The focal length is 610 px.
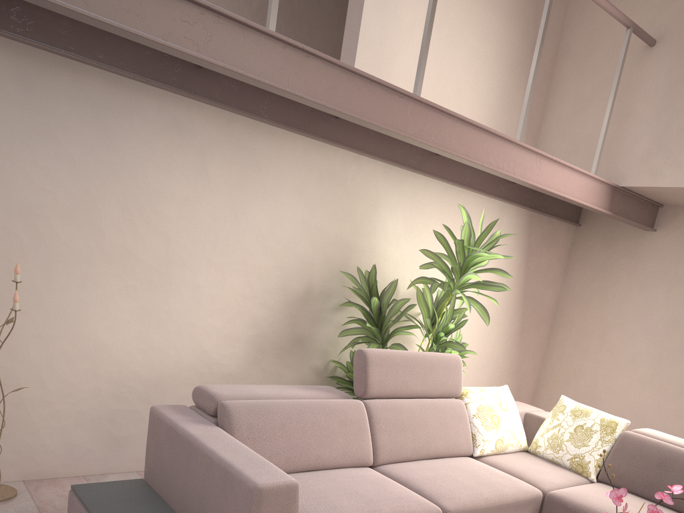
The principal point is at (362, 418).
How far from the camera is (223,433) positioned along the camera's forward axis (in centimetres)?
253

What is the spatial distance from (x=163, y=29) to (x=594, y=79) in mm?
3530

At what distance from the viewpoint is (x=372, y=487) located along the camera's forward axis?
2.77 metres

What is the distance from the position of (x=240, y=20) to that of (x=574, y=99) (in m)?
3.22

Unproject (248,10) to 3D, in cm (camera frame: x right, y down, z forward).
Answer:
(-92, -329, 489)

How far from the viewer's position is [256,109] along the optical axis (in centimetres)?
331

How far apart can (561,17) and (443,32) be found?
4.24ft

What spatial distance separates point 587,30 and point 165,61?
132 inches

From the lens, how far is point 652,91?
4.23m

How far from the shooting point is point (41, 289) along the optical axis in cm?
293

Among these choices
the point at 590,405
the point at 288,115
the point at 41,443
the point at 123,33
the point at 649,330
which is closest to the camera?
the point at 123,33

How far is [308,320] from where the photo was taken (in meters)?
3.95

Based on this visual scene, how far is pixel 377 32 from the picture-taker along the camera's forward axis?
3.75 meters

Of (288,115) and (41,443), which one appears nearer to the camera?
(41,443)

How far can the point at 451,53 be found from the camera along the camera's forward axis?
4147 millimetres

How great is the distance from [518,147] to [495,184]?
961 mm

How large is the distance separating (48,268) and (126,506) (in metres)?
1.28

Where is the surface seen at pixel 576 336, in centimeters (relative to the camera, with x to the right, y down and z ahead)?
(193, -73, 546)

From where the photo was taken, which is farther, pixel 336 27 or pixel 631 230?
pixel 336 27

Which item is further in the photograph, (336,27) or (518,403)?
(336,27)

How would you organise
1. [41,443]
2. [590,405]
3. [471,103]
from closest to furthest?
[41,443], [471,103], [590,405]

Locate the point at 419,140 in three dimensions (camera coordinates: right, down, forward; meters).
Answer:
(0.30, -1.45, 3.16)

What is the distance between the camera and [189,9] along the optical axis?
2333 millimetres
